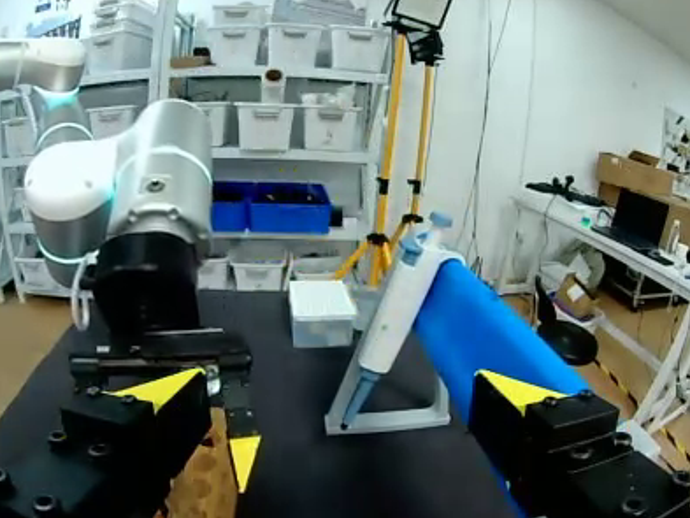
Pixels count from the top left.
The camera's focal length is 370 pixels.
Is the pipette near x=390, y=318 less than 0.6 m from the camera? yes
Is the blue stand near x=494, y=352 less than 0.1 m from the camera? no
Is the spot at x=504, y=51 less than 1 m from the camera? no
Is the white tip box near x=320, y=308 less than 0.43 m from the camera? no
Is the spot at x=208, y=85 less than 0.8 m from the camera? no
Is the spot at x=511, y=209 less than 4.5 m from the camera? yes
